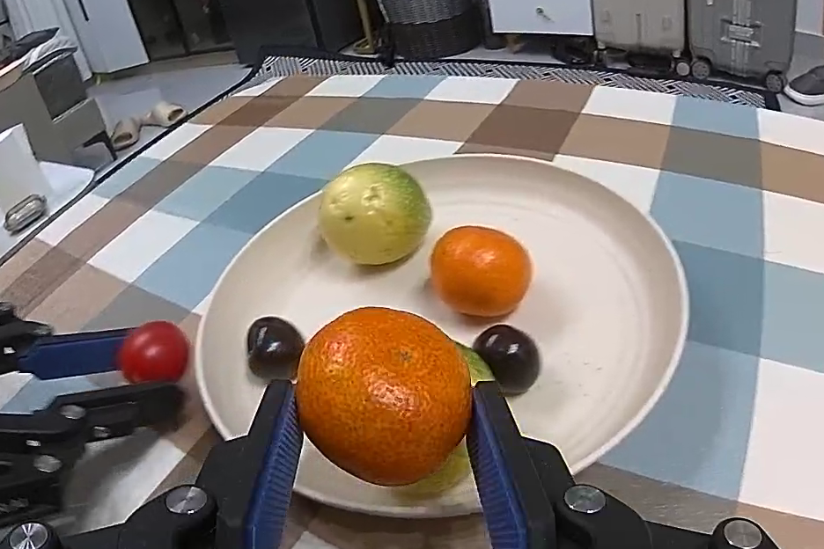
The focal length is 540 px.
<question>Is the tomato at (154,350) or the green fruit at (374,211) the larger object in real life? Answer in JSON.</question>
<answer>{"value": "green fruit"}</answer>
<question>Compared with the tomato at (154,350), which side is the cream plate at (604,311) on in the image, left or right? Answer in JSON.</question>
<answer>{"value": "right"}</answer>
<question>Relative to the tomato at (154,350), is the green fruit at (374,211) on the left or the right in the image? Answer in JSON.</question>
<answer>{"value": "right"}</answer>
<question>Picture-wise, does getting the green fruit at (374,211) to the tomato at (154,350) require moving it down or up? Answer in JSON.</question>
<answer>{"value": "down"}</answer>
